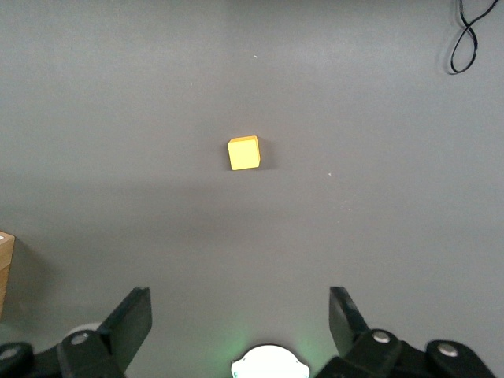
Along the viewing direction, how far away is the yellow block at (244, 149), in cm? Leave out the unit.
53.5
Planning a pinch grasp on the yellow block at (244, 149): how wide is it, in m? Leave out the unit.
0.053
